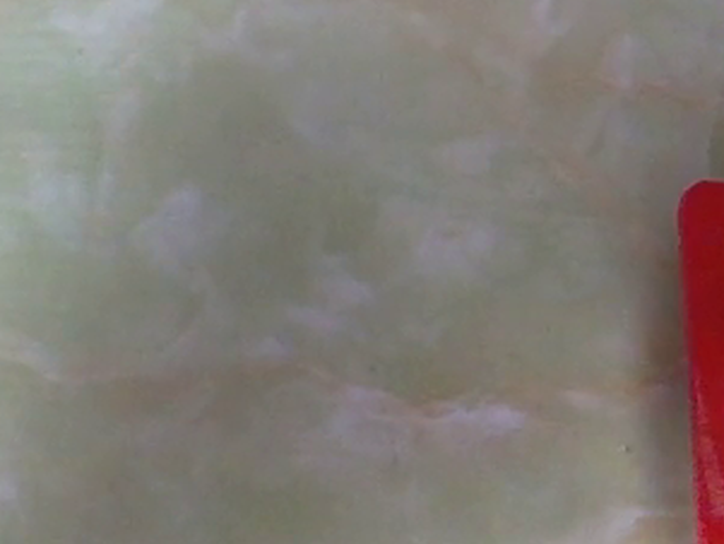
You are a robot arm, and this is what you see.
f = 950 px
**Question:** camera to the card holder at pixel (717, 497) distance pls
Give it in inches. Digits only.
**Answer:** 6.4

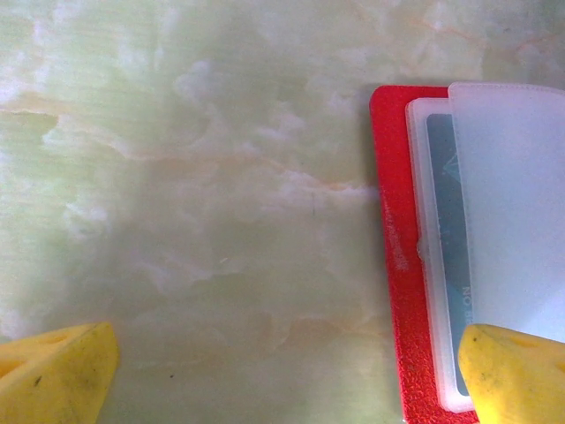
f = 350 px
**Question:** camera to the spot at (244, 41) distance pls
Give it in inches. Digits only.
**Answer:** 4.5

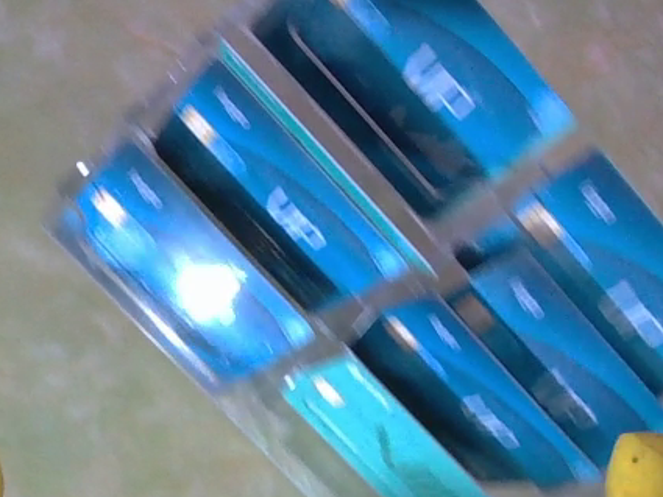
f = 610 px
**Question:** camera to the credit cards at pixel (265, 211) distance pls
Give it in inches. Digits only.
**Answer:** 7.9

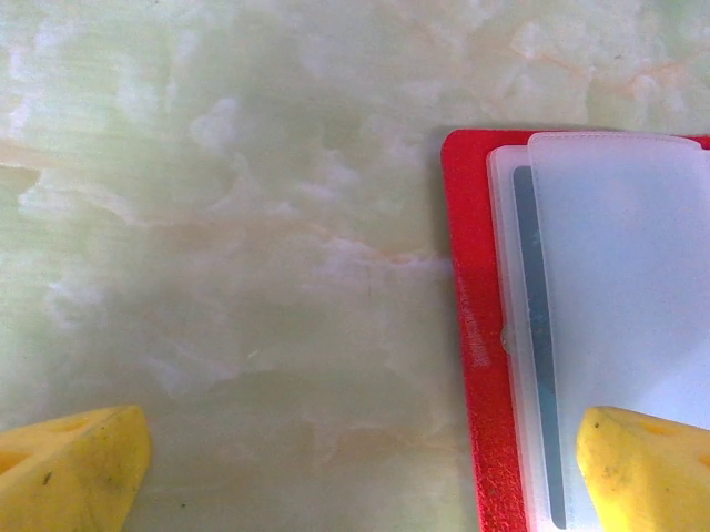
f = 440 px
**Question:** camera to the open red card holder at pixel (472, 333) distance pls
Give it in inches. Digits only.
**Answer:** 4.1

